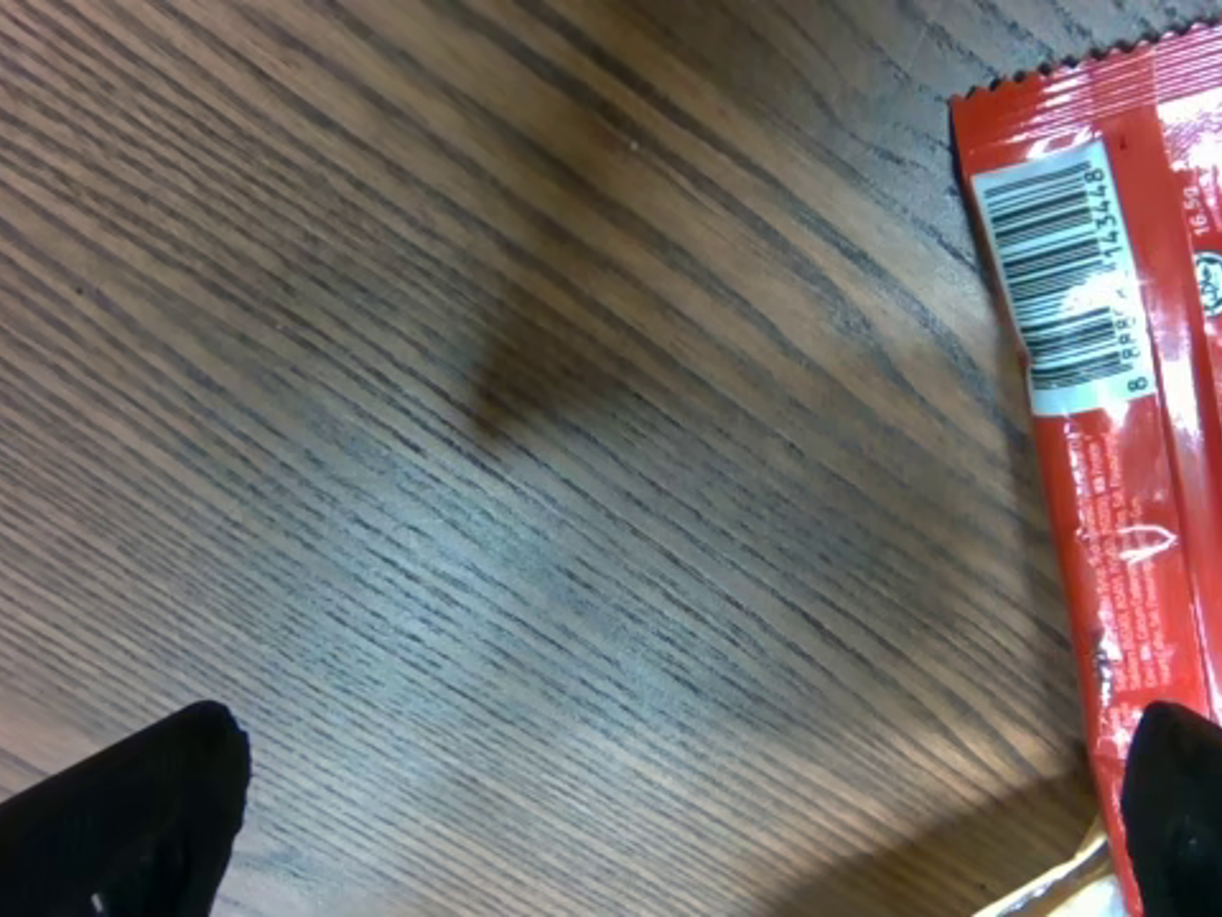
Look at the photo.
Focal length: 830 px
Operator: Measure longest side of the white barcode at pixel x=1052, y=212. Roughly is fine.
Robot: 32 mm
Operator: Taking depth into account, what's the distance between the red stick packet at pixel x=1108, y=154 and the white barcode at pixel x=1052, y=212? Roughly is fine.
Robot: 9 mm
